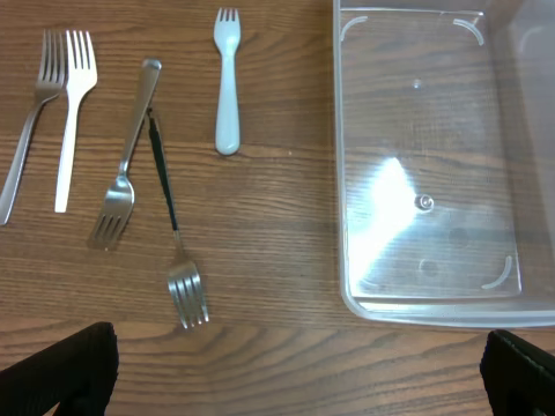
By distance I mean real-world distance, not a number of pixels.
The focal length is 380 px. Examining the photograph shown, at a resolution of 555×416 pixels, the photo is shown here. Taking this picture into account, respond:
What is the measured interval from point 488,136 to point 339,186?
0.15 metres

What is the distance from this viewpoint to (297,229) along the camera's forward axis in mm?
329

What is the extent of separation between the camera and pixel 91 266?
1.066 feet

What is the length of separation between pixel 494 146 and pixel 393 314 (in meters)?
0.22

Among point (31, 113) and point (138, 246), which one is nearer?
point (138, 246)

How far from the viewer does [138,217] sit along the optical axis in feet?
1.10

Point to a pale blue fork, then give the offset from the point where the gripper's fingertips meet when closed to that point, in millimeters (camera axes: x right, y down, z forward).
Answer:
(229, 80), offset (-50, -156, 267)

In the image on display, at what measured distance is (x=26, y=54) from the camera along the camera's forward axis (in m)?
0.38

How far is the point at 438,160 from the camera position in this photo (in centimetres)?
34.1

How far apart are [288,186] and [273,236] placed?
0.05m

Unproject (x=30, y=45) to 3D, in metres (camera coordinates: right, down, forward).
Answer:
(-0.239, -0.158, 0.378)

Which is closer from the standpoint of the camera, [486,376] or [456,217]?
[486,376]

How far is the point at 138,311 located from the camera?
315 mm

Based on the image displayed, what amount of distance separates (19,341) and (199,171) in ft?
0.65

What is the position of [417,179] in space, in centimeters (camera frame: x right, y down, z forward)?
(12.9, -2.6, 33.7)

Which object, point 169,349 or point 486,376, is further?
point 169,349

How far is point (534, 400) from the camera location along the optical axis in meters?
0.07

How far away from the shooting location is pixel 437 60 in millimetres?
366

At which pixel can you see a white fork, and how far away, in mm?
[73, 111], 357 mm
